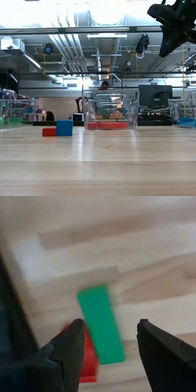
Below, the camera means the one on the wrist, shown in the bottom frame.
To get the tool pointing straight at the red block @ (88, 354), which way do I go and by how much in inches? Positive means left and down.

[+1, +3]

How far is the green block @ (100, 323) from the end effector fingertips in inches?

3

